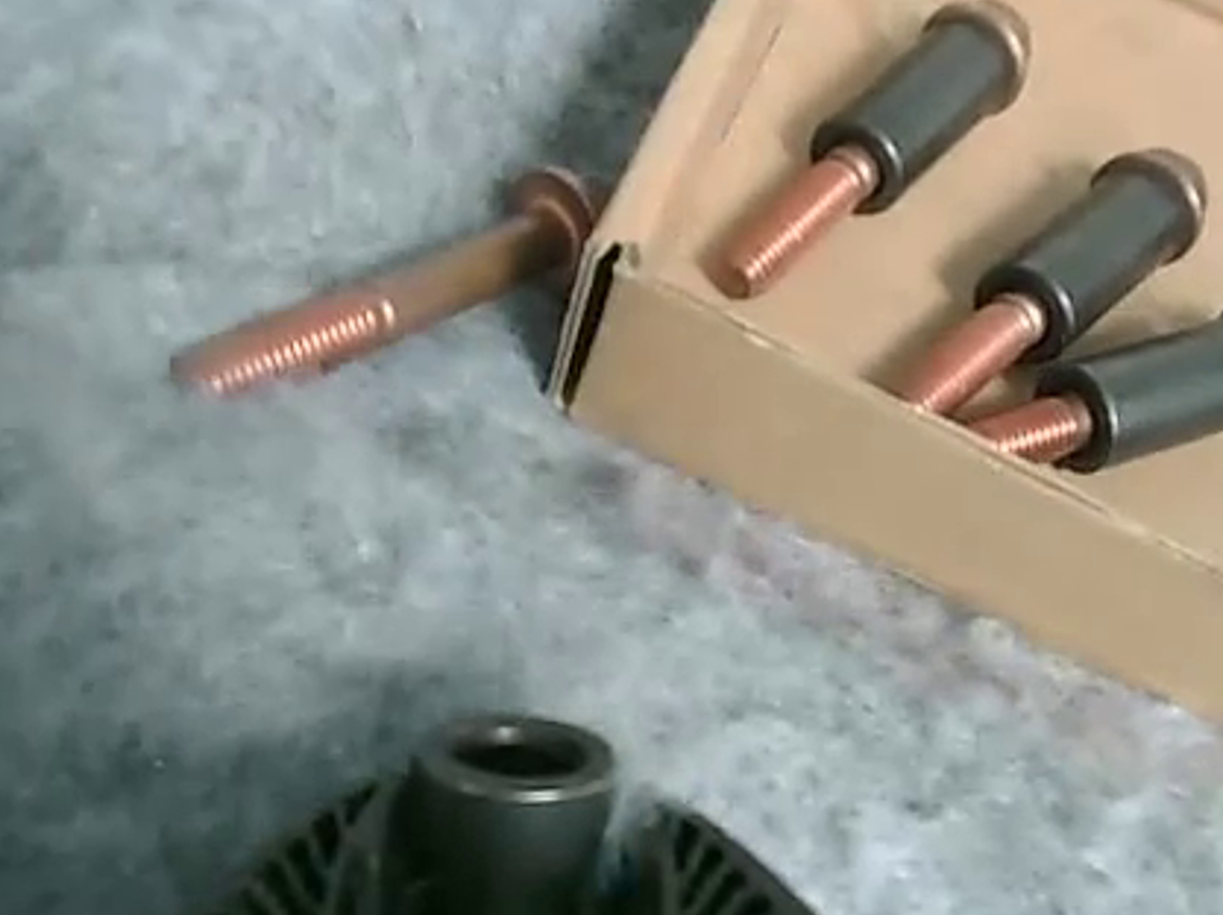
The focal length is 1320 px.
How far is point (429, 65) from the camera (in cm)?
22.6
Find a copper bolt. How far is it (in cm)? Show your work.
Location: (327, 332)
Opposite edges: (212, 392), (589, 196)
Size in pixels = sqrt((589 - 212)^2 + (392 - 196)^2) = 425 px
Physical size ≈ 6.6 cm
Distance = focal length * physical size / size in pixels = 1320 * 6.6 / 425 = 20.5 cm
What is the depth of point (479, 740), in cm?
12.9
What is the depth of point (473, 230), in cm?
21.3
